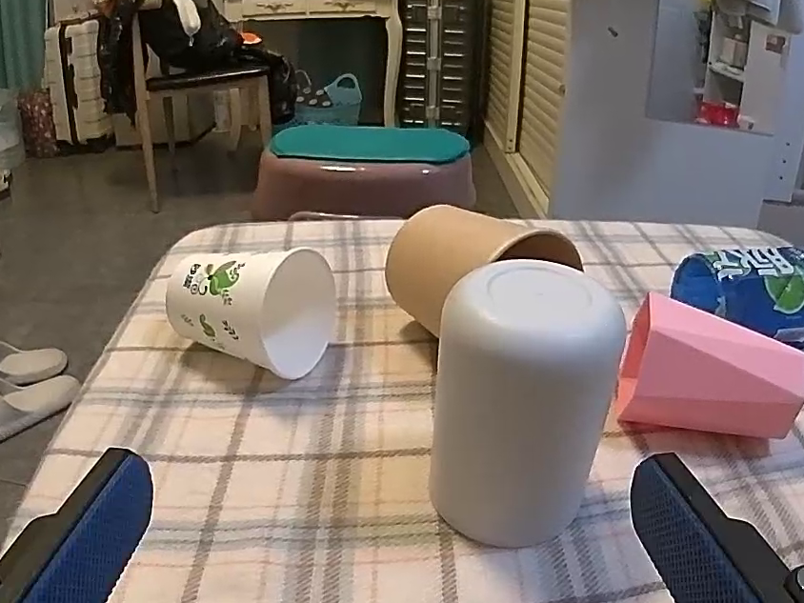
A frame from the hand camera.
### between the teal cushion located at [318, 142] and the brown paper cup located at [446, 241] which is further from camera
the teal cushion

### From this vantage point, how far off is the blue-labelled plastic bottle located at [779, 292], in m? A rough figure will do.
0.30 m

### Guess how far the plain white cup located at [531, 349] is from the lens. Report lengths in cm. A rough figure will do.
18 cm

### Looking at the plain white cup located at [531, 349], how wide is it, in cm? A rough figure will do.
6 cm

